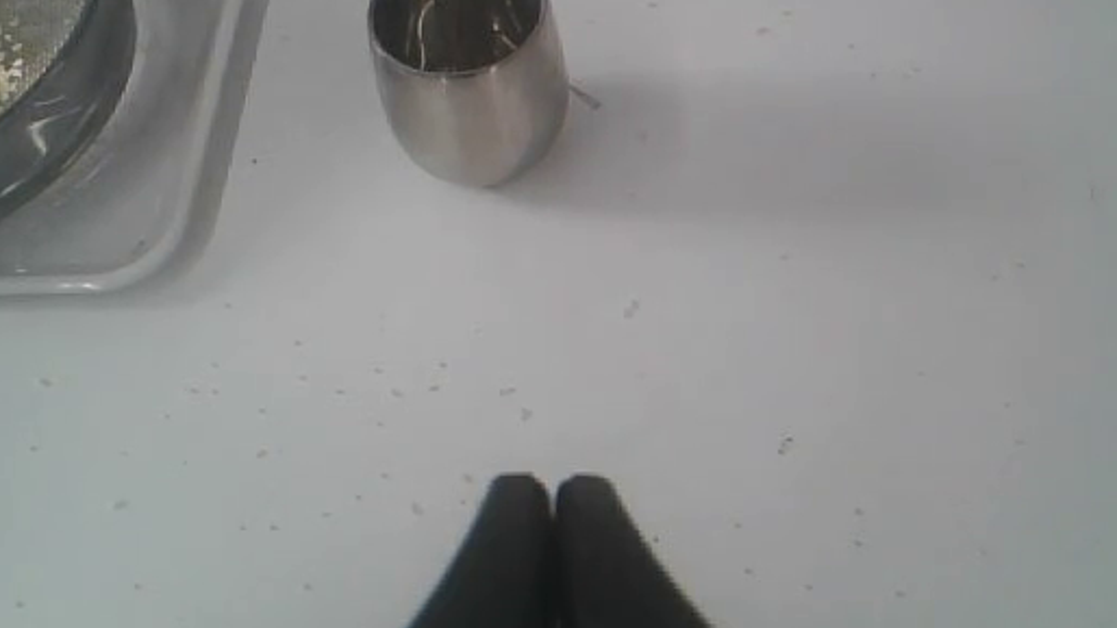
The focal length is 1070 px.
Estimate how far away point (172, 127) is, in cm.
47.8
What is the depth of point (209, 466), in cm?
39.0
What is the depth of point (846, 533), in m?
0.359
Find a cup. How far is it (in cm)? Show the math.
Pixel: (463, 38)
Edges: (378, 88), (560, 43)
Size in the image = √((560 - 378)² + (88 - 43)²) = 187 px
True size ≈ 7.1 cm
Depth = focal length × true size / size in the image = 1070 × 7.1 / 187 = 40.6 cm
